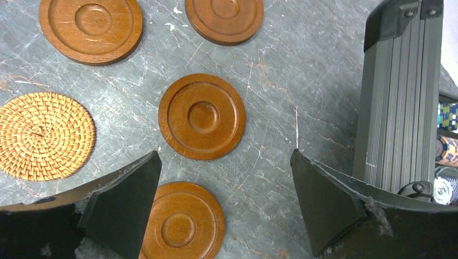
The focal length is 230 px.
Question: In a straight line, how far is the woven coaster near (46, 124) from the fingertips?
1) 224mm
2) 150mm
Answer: 1

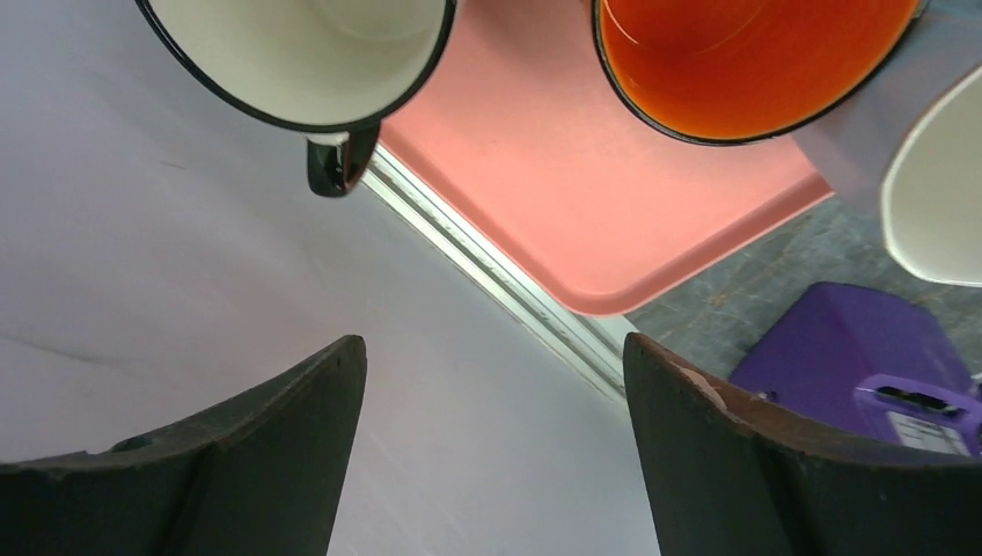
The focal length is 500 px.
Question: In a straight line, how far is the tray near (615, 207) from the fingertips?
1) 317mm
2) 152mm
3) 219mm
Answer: 2

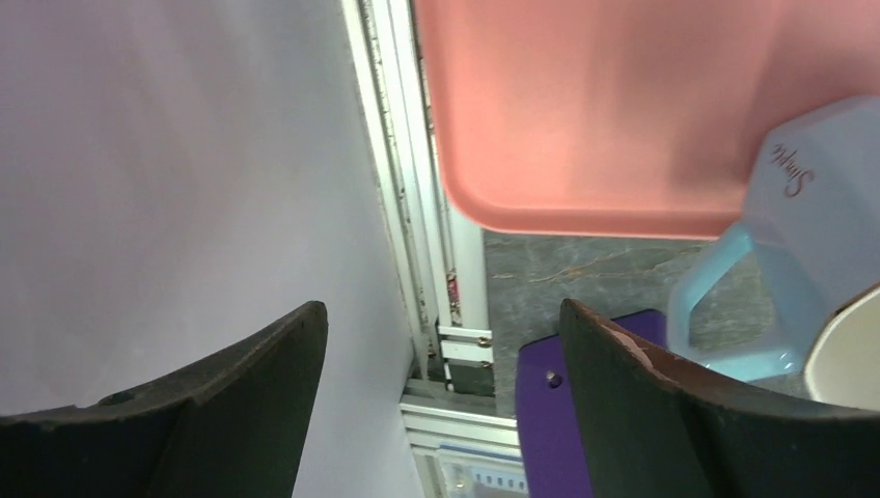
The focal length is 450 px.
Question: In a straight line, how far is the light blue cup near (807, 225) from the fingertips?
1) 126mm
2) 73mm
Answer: 1

